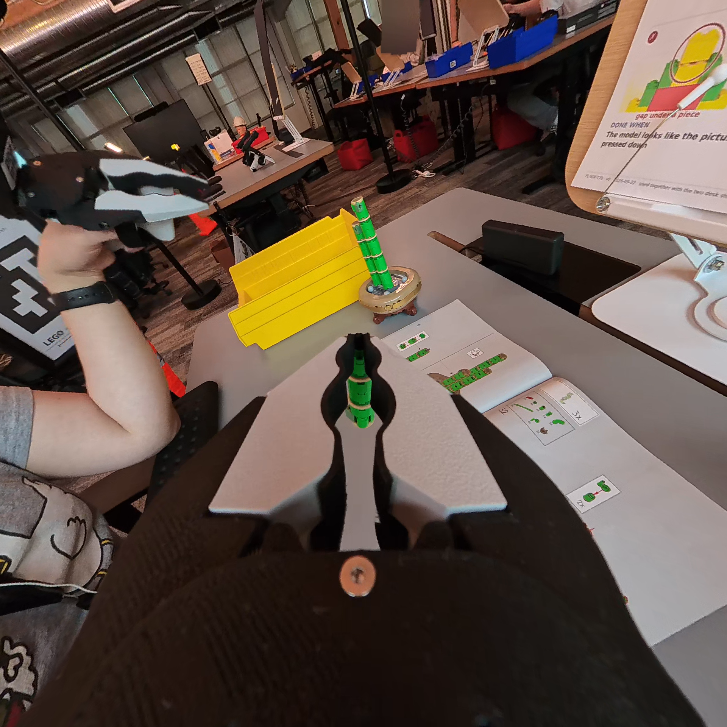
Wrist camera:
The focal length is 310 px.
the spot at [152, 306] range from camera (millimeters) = 3277
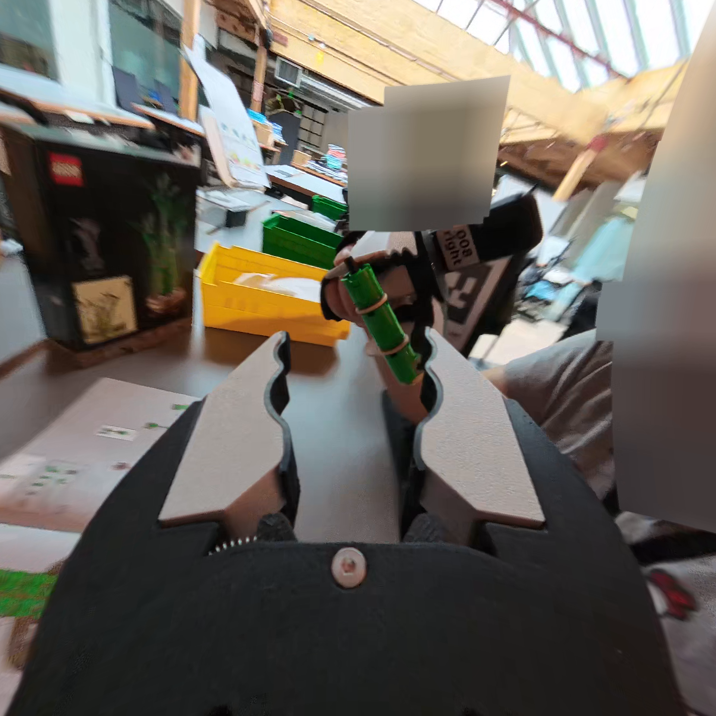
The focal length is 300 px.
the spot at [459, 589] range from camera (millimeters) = 47
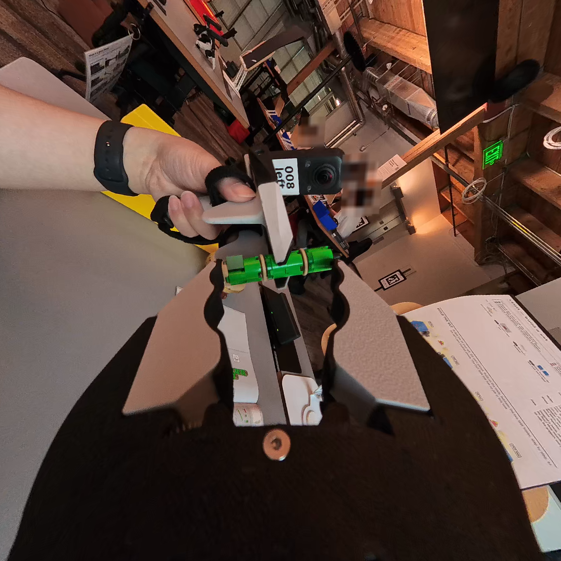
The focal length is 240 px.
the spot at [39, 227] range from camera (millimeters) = 302
